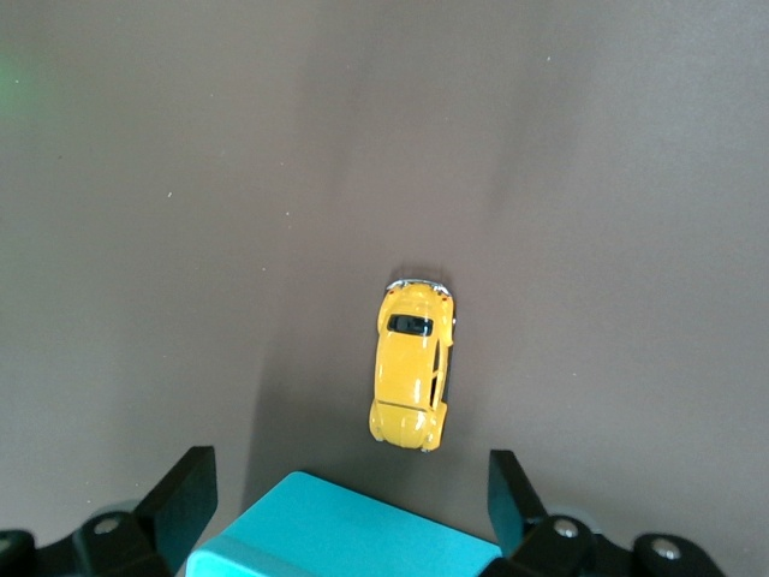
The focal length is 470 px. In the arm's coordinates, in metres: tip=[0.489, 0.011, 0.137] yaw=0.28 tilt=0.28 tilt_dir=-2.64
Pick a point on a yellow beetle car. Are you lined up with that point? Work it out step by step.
Yellow beetle car: pixel (416, 366)
Where the gripper would land: (418, 362)
Error right in the picture ≈ -0.001 m
Error up in the picture ≈ -0.002 m
Picture right, in the arm's axes = (cos(yaw), sin(yaw)) = (cos(0.28), sin(0.28)) = (0.961, 0.276)
Picture up, in the arm's axes = (-sin(yaw), cos(yaw)) = (-0.276, 0.961)
Move = error right × picture right + error up × picture up = -0.001 × (0.961, 0.276) + (-0.002) × (-0.276, 0.961) = (0.000, -0.002) m
Target = tip + move = (0.489, 0.011) + (0.000, -0.002) = (0.489, 0.009) m
Distance to move = √(0.000² + (-0.002)²) = 0.002 m
Lined up (within 0.02 m)? 0.002 < 0.02, so yes
